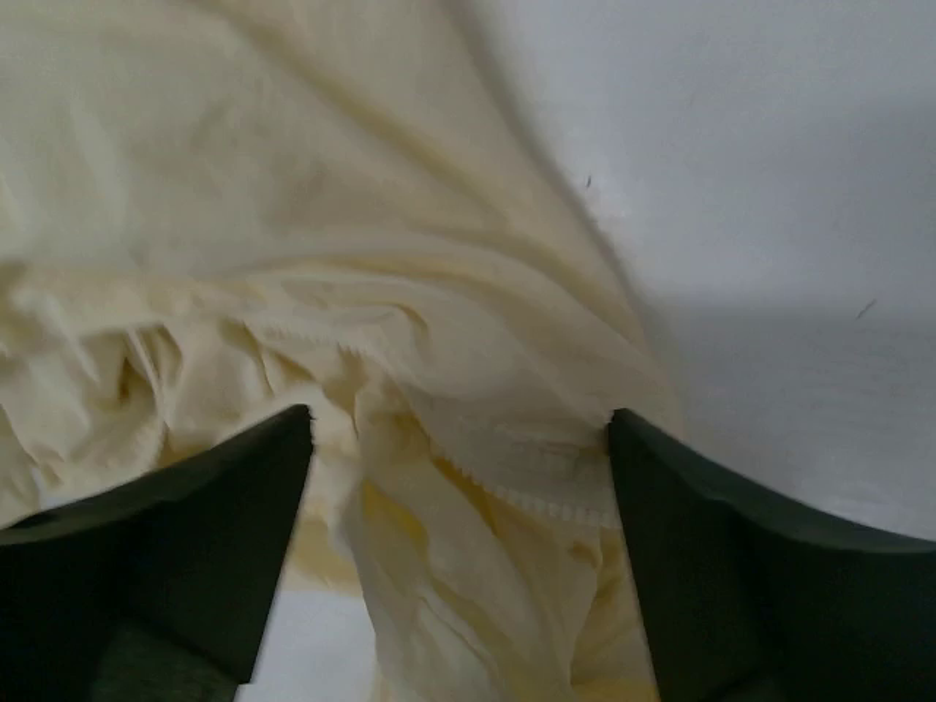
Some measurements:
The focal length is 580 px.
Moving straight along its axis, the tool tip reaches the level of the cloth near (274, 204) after 0.035 metres.
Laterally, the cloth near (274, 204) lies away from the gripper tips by 0.045 metres left.
